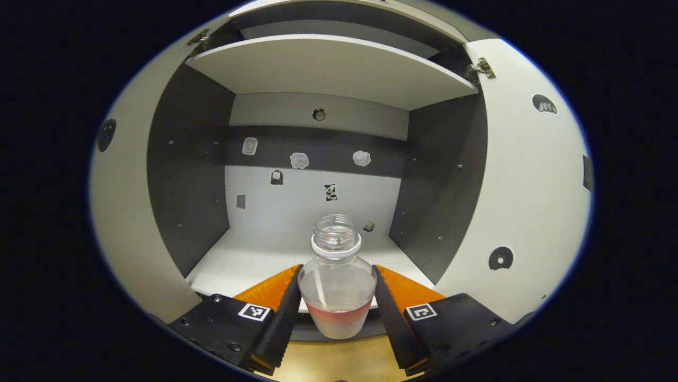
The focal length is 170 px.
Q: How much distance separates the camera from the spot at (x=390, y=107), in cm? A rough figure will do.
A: about 39 cm
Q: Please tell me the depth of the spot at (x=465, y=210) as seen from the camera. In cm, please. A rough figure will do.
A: about 22 cm
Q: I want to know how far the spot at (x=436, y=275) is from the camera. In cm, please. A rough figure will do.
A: about 25 cm
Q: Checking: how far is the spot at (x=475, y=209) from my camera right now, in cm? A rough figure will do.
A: about 19 cm
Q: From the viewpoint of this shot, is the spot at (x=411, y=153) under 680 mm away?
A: yes
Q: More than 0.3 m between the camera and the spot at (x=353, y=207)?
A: yes
